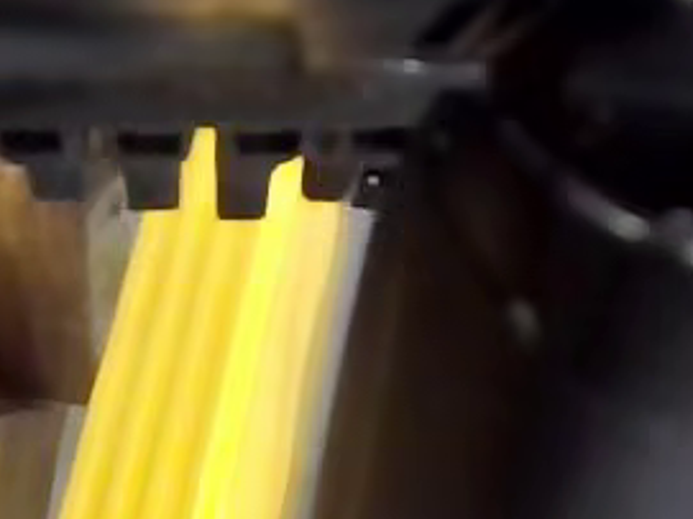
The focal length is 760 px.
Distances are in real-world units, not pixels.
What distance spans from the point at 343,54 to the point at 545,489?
0.03 m

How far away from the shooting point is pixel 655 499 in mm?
51

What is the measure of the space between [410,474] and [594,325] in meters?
0.02

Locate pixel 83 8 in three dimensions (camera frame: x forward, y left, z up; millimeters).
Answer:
(50, 18, 17)

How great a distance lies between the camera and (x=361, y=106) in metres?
0.07

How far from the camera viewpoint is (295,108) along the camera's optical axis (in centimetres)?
7.1

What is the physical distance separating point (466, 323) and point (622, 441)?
0.039 feet

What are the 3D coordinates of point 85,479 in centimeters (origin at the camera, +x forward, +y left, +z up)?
(23.0, 8.3, -7.1)

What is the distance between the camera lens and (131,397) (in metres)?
0.24

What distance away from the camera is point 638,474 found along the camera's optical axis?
0.05 meters

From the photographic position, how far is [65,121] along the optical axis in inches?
2.91

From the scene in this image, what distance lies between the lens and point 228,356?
241 mm

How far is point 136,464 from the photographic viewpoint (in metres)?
0.23

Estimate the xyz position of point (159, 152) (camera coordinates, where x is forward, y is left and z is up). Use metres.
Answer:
(0.107, 0.027, 0.015)

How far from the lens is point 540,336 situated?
0.05 meters

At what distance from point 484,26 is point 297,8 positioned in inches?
0.52
